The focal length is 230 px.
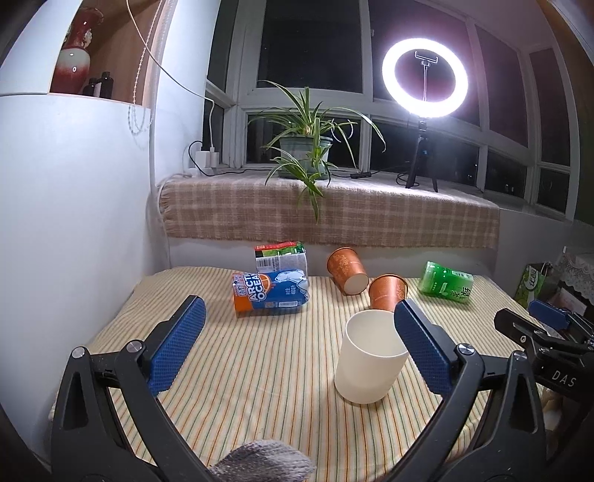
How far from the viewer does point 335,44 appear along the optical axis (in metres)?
0.962

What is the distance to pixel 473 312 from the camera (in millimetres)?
346

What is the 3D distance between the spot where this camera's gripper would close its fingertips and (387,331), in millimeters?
164

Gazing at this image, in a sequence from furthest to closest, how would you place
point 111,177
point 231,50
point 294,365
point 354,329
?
point 231,50
point 111,177
point 294,365
point 354,329

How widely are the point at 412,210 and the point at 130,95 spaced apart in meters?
0.695

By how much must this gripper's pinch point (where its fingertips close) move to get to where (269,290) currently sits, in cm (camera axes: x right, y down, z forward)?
(-4.4, 5.1, 21.8)

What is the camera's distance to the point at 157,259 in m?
0.508

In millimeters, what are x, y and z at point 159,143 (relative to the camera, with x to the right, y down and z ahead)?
(-352, -233, 470)

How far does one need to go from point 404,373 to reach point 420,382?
2.8 centimetres

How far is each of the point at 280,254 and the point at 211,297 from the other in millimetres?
154

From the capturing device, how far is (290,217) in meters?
0.494

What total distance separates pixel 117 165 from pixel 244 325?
39.9 centimetres

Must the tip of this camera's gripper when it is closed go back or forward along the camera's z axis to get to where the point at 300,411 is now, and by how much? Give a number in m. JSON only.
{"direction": "forward", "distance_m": 0.064}

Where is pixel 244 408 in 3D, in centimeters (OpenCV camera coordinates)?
(-5.8, 19.1, 19.4)

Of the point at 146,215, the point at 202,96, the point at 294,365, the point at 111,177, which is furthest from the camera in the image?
the point at 202,96

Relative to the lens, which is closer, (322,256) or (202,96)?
(322,256)

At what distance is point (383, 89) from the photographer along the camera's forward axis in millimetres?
1038

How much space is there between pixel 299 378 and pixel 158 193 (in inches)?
19.41

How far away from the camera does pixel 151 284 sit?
1.319ft

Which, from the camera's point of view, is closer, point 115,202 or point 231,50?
point 115,202

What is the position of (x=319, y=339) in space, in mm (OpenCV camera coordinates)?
(31, 154, 313)

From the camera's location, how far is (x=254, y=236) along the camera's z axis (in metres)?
0.511

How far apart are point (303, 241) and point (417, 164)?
1.239 feet

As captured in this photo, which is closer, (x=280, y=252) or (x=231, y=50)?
(x=280, y=252)

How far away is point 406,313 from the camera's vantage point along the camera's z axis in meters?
0.092

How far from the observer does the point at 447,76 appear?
0.429m

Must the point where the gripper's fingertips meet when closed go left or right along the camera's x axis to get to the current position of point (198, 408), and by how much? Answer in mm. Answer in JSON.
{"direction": "left", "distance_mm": 110}
